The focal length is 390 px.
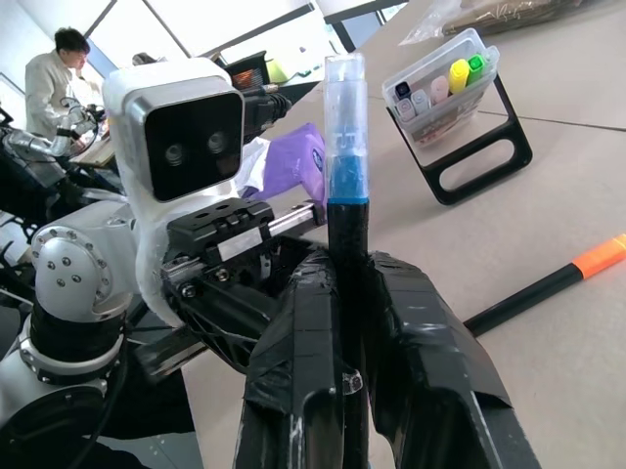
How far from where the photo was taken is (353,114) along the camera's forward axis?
9.0cm

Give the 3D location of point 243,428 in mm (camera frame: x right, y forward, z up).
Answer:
(-9, 55, -28)

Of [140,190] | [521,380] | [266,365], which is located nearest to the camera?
[266,365]

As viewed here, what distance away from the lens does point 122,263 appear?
0.736ft

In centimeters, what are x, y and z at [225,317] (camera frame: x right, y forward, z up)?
(-2.6, 12.3, -2.7)

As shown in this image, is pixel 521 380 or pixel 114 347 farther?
pixel 114 347

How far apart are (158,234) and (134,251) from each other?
66 mm

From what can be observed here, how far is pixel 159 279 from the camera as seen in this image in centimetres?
16.7

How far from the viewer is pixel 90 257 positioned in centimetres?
22.1

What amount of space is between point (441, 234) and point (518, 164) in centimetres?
7.3

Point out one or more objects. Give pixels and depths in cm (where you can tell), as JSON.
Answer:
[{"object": "orange-capped pen", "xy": [558, 284], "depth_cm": 20.8}, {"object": "person", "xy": [59, 78]}]

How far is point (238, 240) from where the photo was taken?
152 mm

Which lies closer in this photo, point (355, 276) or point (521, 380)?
point (355, 276)

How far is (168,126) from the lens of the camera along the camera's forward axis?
13.7 centimetres

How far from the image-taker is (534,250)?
23.4cm

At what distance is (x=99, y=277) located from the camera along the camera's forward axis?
0.225 metres

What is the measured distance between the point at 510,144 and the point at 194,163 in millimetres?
251

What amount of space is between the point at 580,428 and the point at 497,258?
0.105m
